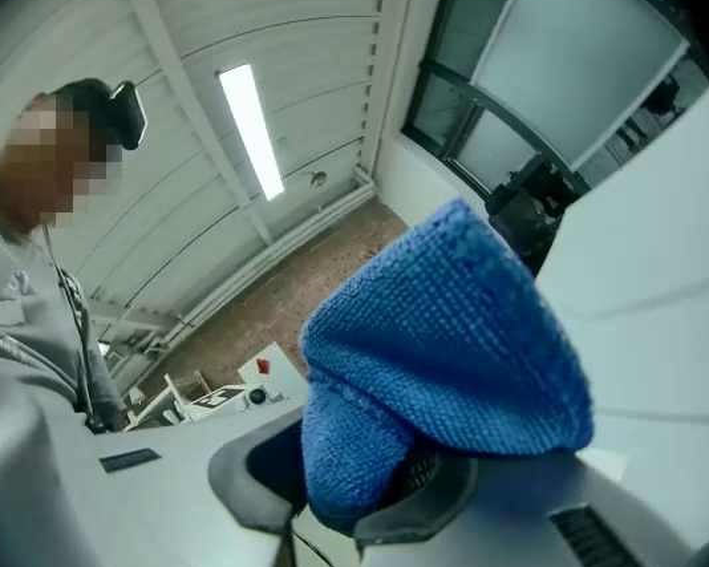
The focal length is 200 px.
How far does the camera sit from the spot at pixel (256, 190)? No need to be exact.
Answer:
205 centimetres or so.
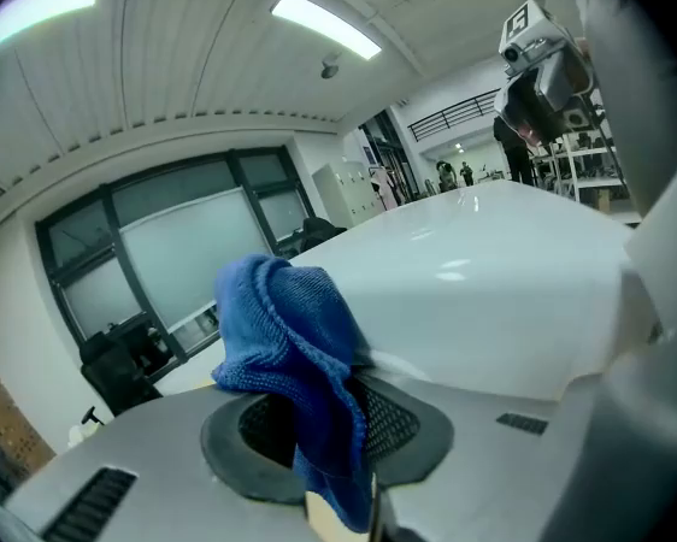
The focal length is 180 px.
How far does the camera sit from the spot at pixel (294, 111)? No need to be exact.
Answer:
230 centimetres or so.
